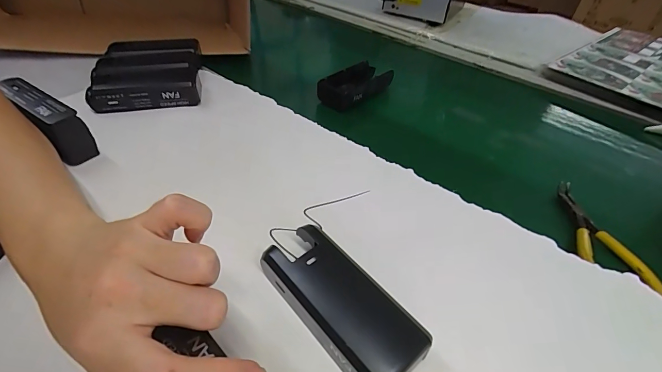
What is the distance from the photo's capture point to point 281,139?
0.34 metres

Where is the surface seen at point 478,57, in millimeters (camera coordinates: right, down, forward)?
(226, -197, 524)

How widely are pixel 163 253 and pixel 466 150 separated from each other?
32.4 centimetres

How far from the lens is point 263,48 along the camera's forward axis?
41.62 inches

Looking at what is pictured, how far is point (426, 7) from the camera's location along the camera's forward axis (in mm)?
601

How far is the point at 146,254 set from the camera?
147mm

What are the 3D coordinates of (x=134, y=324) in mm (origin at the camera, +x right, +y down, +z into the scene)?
(-80, 56, 138)

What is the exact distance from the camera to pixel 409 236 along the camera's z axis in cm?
25.6

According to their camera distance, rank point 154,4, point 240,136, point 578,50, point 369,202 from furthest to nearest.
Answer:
1. point 154,4
2. point 578,50
3. point 240,136
4. point 369,202

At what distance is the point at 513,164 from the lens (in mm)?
356

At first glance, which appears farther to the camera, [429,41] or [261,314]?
[429,41]

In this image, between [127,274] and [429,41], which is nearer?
[127,274]

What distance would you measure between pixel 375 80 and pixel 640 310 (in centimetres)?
32.7

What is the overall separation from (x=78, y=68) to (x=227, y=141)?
0.25 metres

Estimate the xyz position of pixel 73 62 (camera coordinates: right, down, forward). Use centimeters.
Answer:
(-33.0, -15.9, 43.7)

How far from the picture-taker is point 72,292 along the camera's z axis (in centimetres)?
14.9

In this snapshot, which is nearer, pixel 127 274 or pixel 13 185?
pixel 127 274

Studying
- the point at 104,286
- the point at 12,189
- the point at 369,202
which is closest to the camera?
the point at 104,286

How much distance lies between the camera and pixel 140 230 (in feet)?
0.52

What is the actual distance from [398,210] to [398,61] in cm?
38.8

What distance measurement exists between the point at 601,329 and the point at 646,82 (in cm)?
44.1

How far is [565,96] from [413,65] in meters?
0.22

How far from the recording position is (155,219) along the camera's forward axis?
0.15 metres
